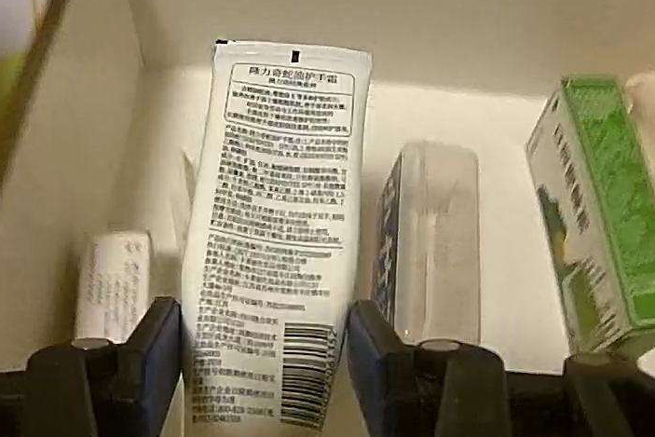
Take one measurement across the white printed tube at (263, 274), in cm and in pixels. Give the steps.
Physical size ~ 4.1 cm
Endpoints: (182, 268), (353, 281)
Size in pixels = sqrt((353 - 182)**2 + (281 - 268)**2) = 171 px
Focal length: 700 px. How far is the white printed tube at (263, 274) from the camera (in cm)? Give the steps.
Depth = focal length * physical size / size in pixels = 700 * 4.1 / 171 = 16.8 cm
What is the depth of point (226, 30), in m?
0.325
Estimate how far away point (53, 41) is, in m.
0.222
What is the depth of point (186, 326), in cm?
15.6
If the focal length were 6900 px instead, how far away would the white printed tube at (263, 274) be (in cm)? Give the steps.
Depth = focal length * physical size / size in pixels = 6900 * 4.1 / 171 = 165.4 cm
